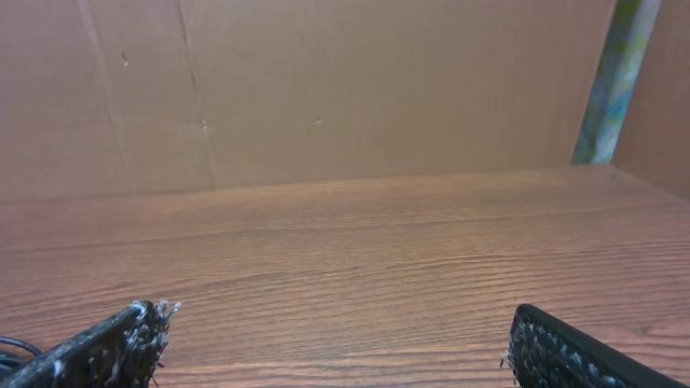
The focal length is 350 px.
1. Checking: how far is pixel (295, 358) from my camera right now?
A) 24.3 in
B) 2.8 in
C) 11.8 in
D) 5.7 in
C) 11.8 in
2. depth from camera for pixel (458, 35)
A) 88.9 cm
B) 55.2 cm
B) 55.2 cm
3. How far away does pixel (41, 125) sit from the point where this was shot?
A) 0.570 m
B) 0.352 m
A) 0.570 m
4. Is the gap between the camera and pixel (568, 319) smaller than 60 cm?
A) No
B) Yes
B) Yes
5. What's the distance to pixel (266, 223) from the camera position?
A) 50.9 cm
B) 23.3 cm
A) 50.9 cm
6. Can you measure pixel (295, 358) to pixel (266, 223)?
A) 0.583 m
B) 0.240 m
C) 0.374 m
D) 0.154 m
B) 0.240 m
